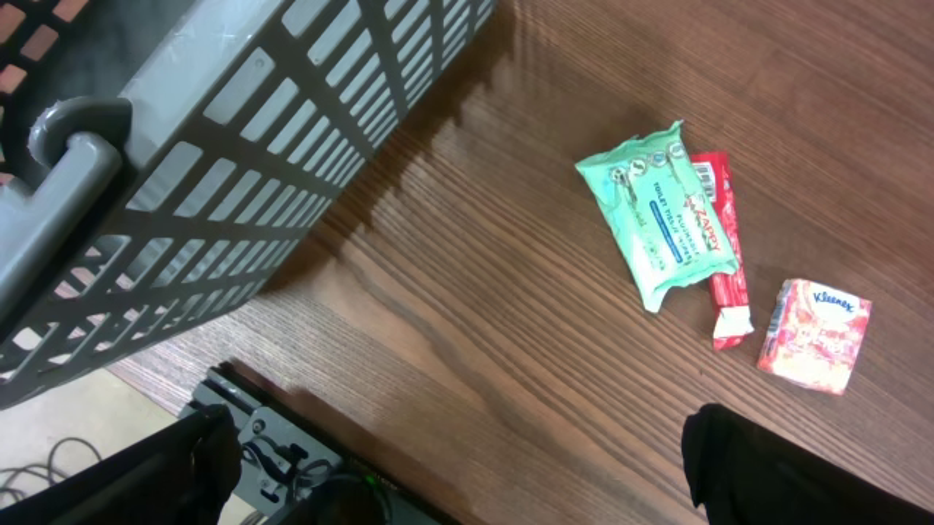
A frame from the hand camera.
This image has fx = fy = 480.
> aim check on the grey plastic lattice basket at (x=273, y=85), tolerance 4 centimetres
nope
